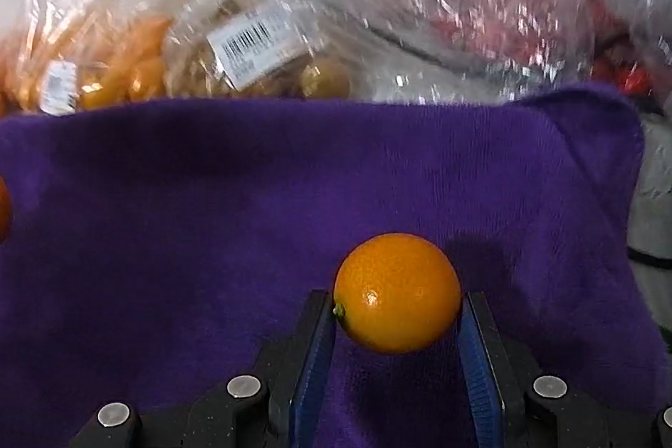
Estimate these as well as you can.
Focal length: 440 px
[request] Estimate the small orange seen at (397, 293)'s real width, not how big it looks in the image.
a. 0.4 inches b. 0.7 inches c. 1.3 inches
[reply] c
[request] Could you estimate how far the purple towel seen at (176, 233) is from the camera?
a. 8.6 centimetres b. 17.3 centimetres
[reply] b
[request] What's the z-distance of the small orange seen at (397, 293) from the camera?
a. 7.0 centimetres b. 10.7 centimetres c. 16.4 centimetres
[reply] b
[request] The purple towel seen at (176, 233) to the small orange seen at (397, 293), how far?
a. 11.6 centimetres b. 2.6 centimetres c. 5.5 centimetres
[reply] a
